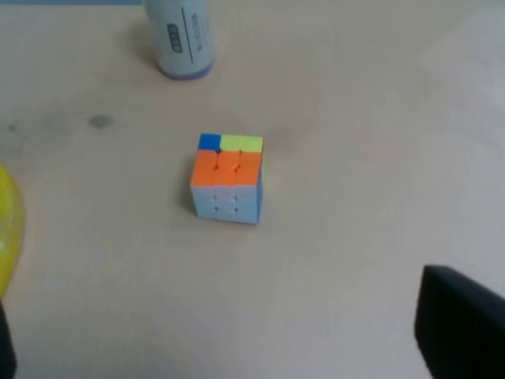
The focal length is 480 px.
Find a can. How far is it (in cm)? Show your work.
Pixel: (183, 40)
Edge pixels: (154, 41), (211, 33)
Size in pixels = √((211 − 154)² + (41 − 33)²) = 58 px
True size ≈ 6.3 cm
Distance from the camera = focal length × true size ÷ size in pixels = 480 × 6.3 ÷ 58 = 52.1 cm
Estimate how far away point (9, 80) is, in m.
0.554
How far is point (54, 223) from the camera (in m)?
0.440
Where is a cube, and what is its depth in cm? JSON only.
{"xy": [227, 178], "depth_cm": 38.7}
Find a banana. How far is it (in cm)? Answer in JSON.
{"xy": [9, 229], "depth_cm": 40.3}
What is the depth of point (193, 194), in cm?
39.9
